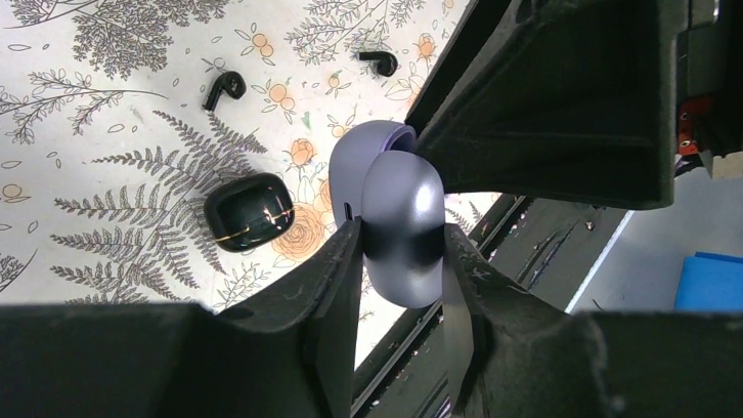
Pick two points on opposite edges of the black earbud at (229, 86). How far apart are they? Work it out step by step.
Physical span ≈ 2.5 cm
Opposite edges: (207, 96), (244, 80)
Span in the image = √((244 − 207)² + (96 − 80)²) = 40 px
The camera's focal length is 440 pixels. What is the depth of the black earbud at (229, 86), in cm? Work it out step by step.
Depth = focal length × physical span ÷ span in the image = 440 × 2.5 ÷ 40 = 27.5 cm
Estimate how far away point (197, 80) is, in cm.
27.9
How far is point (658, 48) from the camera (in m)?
0.084
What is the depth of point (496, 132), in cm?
12.5
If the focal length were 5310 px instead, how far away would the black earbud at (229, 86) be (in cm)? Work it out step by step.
Depth = focal length × physical span ÷ span in the image = 5310 × 2.5 ÷ 40 = 331.9 cm
